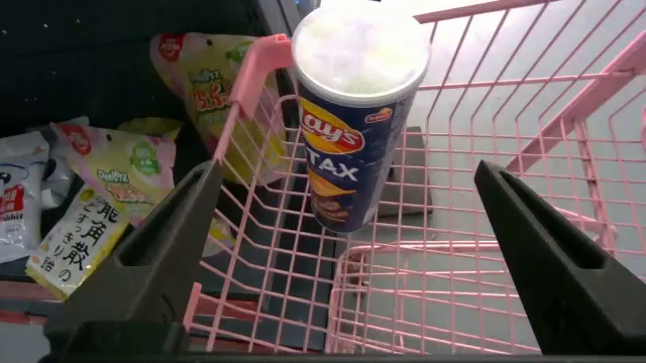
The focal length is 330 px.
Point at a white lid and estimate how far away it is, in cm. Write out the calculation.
Location: (359, 41)
Opposite edges: (293, 53), (428, 53)
Apparent size = 428 - 293 = 135 px
True size ≈ 7.0 cm
Distance = focal length * true size / apparent size = 330 * 7.0 / 135 = 17.1 cm
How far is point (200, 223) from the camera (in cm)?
10.3
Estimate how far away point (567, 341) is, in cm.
7.6
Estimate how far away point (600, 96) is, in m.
0.36
